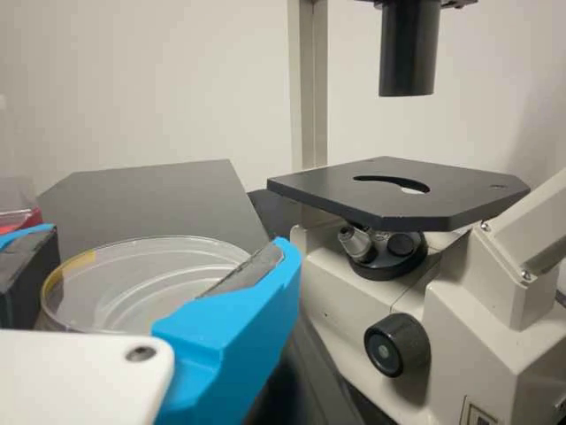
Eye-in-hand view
What's the camera's distance to pixel (49, 220)? Answer in a sentence.
Answer:
The camera's distance to pixel (49, 220) comes out to 365 mm.
Range to pixel (508, 373)? Answer in a sentence.
Answer:
In this image, the depth of pixel (508, 373) is roughly 241 mm.
Not the pixel distance, the real one: how far is pixel (412, 411) from pixel (292, 110)? Answer in a sentence.
Answer:
The vector from pixel (412, 411) to pixel (292, 110) has a length of 307 mm.
What's nearer the camera in this picture, pixel (412, 411) or pixel (292, 110)? Answer in a sentence.
Answer:
Of pixel (412, 411) and pixel (292, 110), nearest the camera position is pixel (412, 411).
From where the camera is, is pixel (550, 18) the more distant one compared to pixel (427, 266)?
Answer:
yes
Guess how far pixel (332, 282) is from the lens. Answer in a sentence.
Answer:
The estimated depth of pixel (332, 282) from the camera is 370 mm.
